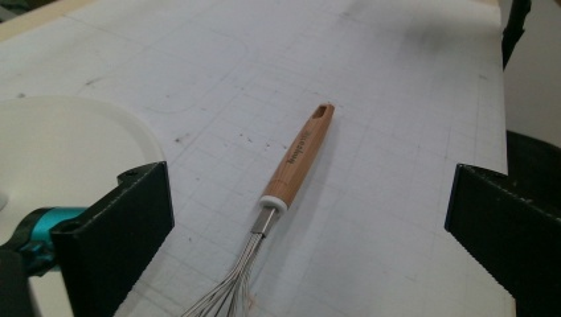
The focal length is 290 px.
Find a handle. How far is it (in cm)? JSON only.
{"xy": [289, 176], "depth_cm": 19.7}
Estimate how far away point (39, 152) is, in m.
0.206
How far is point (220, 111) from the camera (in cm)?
26.4
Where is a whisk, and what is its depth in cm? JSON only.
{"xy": [230, 292], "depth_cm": 16.9}
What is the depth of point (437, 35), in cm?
39.5
